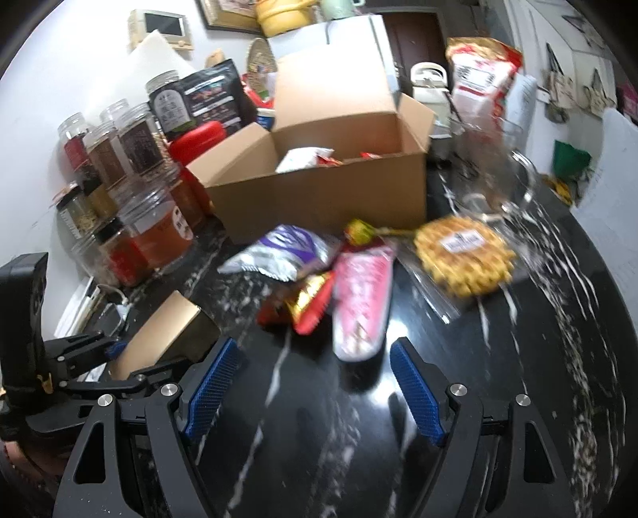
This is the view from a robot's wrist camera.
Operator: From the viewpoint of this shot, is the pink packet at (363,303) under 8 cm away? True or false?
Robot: False.
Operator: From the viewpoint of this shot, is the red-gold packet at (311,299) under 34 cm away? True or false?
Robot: True.
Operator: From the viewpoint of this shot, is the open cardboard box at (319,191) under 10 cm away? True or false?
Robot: False.
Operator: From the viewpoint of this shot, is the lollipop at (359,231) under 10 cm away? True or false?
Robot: False.
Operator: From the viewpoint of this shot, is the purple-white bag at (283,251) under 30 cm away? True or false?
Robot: True.
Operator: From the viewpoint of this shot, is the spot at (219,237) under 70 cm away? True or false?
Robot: True.
